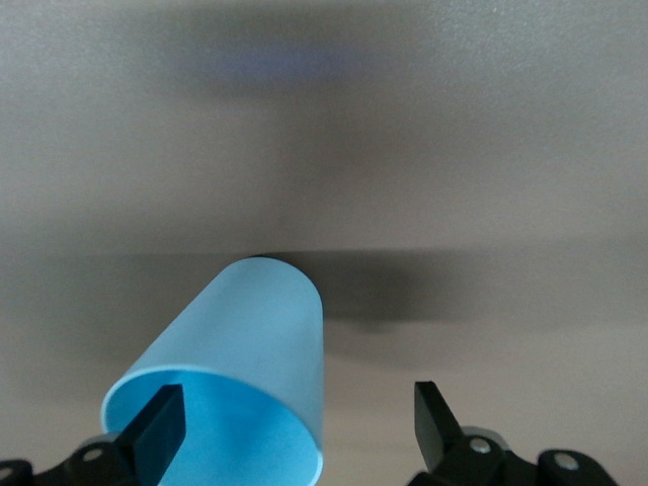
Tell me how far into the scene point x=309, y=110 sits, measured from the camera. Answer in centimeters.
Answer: Close to 15.8 centimeters.
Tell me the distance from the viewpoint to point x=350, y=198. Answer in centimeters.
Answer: Somewhere near 17.3 centimeters.
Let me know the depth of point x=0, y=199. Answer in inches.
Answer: Around 7.7 inches.
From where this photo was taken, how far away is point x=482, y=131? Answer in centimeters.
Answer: Around 15.3 centimeters.
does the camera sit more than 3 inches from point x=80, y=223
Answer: Yes
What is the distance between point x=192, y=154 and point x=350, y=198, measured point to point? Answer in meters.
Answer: roughly 0.072 meters
